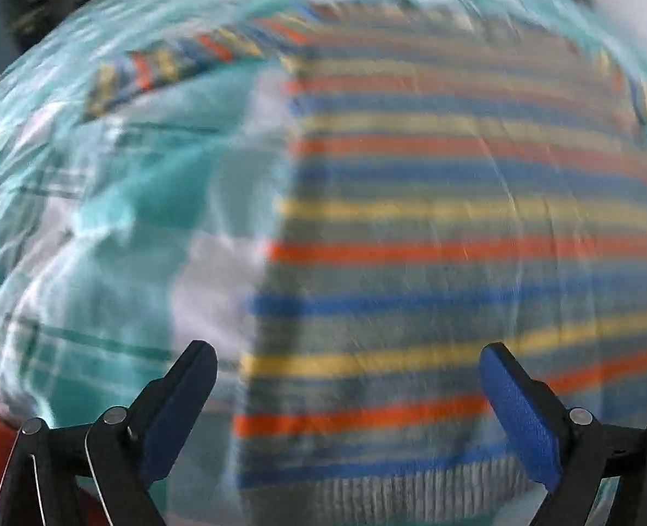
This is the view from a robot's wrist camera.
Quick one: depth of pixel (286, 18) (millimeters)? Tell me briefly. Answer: From the lens, pixel (286, 18) is about 324 mm away.
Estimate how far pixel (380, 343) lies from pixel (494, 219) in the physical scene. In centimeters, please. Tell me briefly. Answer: The distance of pixel (494, 219) from pixel (380, 343) is about 9.3 cm.
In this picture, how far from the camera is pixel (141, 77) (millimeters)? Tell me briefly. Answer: Seen from the camera, pixel (141, 77) lies at a depth of 281 mm.
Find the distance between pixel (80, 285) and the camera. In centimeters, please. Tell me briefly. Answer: Pixel (80, 285) is at a depth of 15.3 cm.
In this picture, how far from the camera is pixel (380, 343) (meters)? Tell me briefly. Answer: The distance from the camera to pixel (380, 343) is 0.145 m.
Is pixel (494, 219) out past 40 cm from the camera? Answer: No
